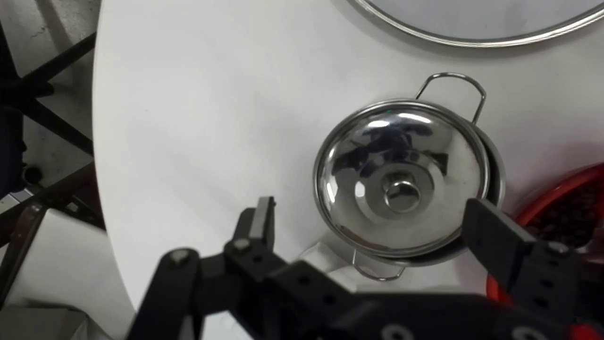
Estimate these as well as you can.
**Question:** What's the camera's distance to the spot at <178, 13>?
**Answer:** 9.7 inches

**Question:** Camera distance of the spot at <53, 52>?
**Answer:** 42.1 inches

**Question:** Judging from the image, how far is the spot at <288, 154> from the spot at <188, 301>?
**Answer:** 7.3 inches

